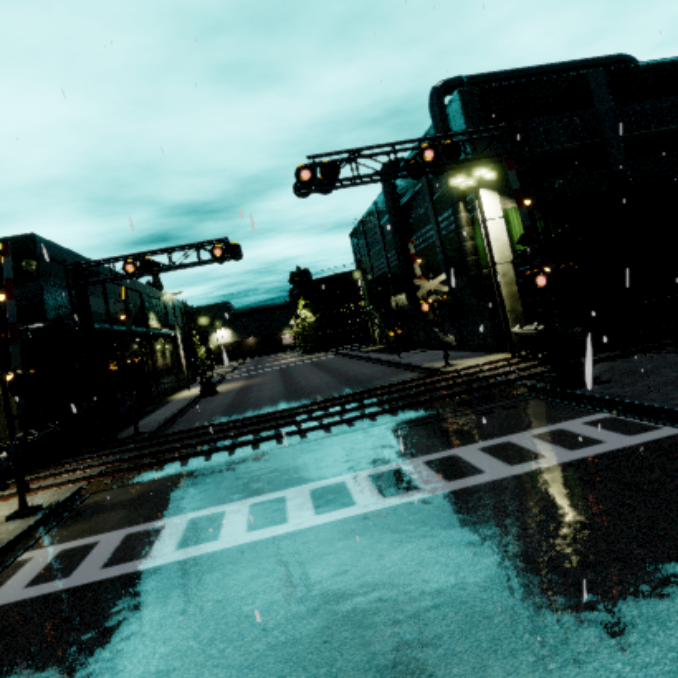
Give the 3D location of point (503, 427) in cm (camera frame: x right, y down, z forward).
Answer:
(452, 236, 1485)

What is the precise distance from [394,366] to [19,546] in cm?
2788

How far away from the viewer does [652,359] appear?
62.1 ft

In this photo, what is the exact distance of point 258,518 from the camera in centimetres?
1148

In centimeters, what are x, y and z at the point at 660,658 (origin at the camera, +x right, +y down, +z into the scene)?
(298, 294, 520)

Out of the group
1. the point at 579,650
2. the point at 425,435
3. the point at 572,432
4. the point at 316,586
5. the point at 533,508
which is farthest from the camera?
the point at 425,435

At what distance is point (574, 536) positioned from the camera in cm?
787

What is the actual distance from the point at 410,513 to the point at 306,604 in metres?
3.07

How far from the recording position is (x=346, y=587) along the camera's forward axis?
7753mm

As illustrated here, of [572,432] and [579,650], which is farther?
[572,432]

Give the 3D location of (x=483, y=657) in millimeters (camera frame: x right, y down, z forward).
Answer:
(1481, 3231, 5729)

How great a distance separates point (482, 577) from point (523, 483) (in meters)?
3.49

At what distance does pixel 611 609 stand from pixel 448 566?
2.22m

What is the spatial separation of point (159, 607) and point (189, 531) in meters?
3.25

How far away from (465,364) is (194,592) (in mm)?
22220

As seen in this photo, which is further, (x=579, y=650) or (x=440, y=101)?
(x=440, y=101)

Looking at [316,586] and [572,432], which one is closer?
[316,586]

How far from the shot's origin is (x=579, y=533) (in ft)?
26.0

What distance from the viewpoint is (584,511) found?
8.60m

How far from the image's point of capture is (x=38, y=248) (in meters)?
26.2

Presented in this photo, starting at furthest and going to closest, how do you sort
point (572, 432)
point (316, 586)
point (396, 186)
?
point (396, 186)
point (572, 432)
point (316, 586)

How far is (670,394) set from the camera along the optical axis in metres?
13.6

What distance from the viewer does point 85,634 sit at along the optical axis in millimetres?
7983
